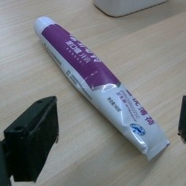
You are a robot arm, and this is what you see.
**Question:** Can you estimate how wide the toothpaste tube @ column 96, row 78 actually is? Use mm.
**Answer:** about 33 millimetres

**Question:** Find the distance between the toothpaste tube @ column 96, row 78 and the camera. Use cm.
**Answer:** about 15.6 centimetres

